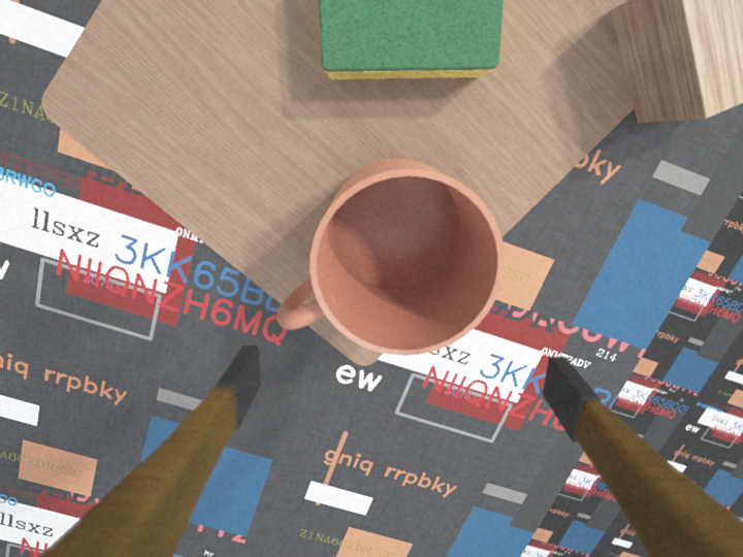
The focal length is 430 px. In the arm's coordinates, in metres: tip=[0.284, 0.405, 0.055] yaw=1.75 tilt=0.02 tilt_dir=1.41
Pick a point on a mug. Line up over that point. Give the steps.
Mug: at (401, 261)
Spot straight below the gripper: (386, 255)
Gap right in the picture ~ 0.010 m
Gap up in the picture ~ -0.004 m
Picture right, in the arm's axes = (cos(yaw), sin(yaw)) = (cos(1.75), sin(1.75)) = (-0.178, 0.984)
Picture up, in the arm's axes = (-sin(yaw), cos(yaw)) = (-0.984, -0.178)
Move = gap right * picture right + gap up * picture up = 0.010 * (-0.178, 0.984) + (-0.004) * (-0.984, -0.178) = (0.002, 0.011) m
Goal = tip + move = (0.284, 0.405) + (0.002, 0.011) = (0.286, 0.416) m
Length of the move = sqrt(0.002**2 + 0.011**2) = 0.011 m
Lined up already (within 0.02 m)? 0.011 < 0.02, so yes
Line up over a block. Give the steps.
Block: at (681, 57)
Spot straight below the gripper: (386, 255)
Gap right in the picture ~ 0.139 m
Gap up in the picture ~ 0.117 m
Picture right, in the arm's axes = (cos(yaw), sin(yaw)) = (cos(1.75), sin(1.75)) = (-0.178, 0.984)
Picture up, in the arm's axes = (-sin(yaw), cos(yaw)) = (-0.984, -0.178)
Move = gap right * picture right + gap up * picture up = 0.139 * (-0.178, 0.984) + 0.117 * (-0.984, -0.178) = (-0.140, 0.116) m
Goal = tip + move = (0.284, 0.405) + (-0.140, 0.116) = (0.144, 0.521) m
Length of the move = sqrt((-0.140)**2 + 0.116**2) = 0.182 m
Lined up already (within 0.02 m)? 0.182 >= 0.02, so no
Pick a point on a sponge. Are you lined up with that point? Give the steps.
Sponge: at (410, 38)
Spot straight below the gripper: (386, 255)
Gap right in the picture ~ 0.006 m
Gap up in the picture ~ 0.124 m
Picture right, in the arm's axes = (cos(yaw), sin(yaw)) = (cos(1.75), sin(1.75)) = (-0.178, 0.984)
Picture up, in the arm's axes = (-sin(yaw), cos(yaw)) = (-0.984, -0.178)
Move = gap right * picture right + gap up * picture up = 0.006 * (-0.178, 0.984) + 0.124 * (-0.984, -0.178) = (-0.123, -0.016) m
Goal = tip + move = (0.284, 0.405) + (-0.123, -0.016) = (0.161, 0.389) m
Length of the move = sqrt((-0.123)**2 + (-0.016)**2) = 0.124 m
Lined up (within 0.02 m)? 0.124 >= 0.02, so no
